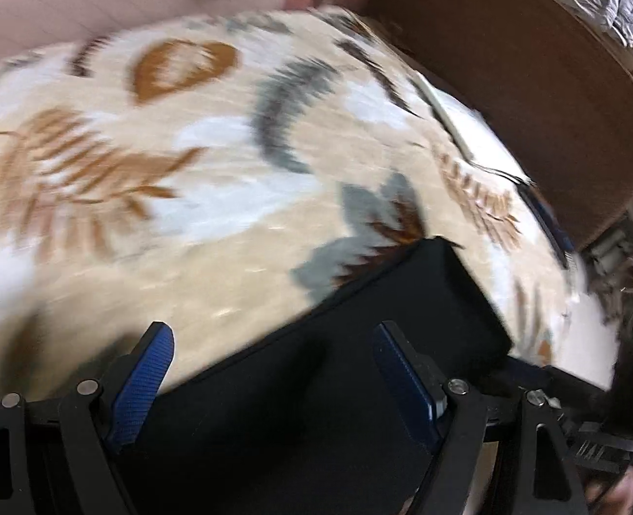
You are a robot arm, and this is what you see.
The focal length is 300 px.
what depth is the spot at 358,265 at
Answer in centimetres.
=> 20.2 centimetres
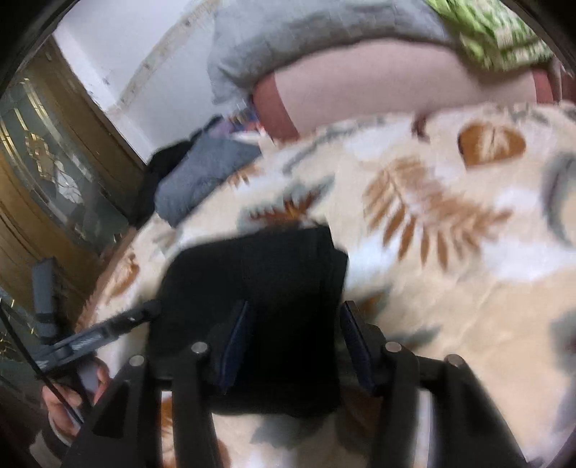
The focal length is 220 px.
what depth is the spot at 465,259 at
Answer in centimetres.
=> 13.7 centimetres
